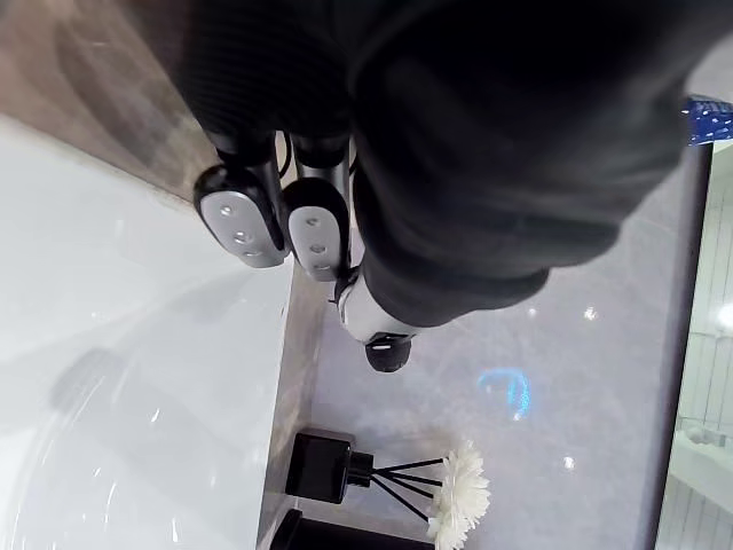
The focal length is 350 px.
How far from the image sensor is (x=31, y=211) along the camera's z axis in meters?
0.114

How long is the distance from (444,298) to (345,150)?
0.057m

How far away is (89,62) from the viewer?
11.2cm

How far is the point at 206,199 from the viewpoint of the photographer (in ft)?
0.322

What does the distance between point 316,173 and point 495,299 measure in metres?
0.069

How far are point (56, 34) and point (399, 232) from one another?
12.4 centimetres

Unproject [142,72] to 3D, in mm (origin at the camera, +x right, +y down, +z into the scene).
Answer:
(-85, -79, 128)

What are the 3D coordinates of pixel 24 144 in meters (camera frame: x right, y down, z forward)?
(-0.110, -0.045, 0.108)

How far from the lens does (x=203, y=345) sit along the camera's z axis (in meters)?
0.184

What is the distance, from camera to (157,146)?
0.468 ft

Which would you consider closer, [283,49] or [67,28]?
[283,49]

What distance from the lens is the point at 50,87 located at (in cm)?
10.6

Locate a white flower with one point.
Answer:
[460,496]

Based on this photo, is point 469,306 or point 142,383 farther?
point 142,383

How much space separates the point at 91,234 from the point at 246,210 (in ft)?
0.241

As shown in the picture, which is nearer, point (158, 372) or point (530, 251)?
point (530, 251)

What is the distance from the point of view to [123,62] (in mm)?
120

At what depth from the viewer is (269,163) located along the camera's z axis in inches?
4.10
